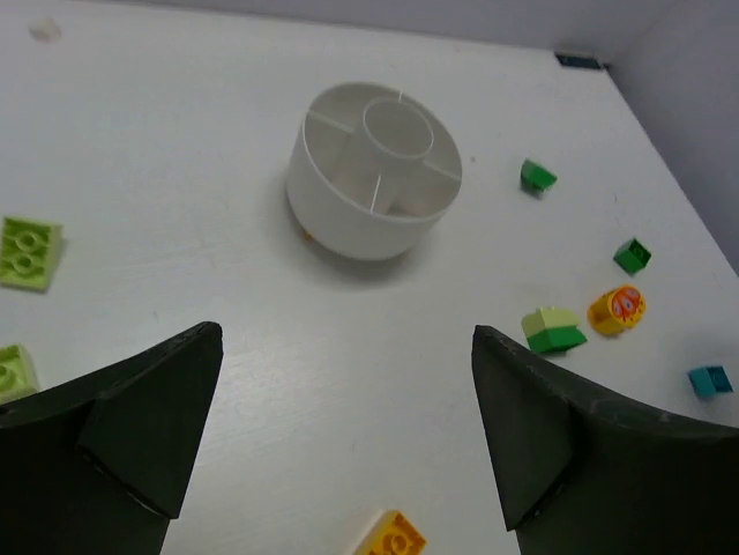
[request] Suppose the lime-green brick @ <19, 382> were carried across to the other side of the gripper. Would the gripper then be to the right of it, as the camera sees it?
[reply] No
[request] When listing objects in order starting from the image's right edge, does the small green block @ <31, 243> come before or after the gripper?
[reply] After
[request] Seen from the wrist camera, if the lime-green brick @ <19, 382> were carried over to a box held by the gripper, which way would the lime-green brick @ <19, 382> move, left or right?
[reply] Right
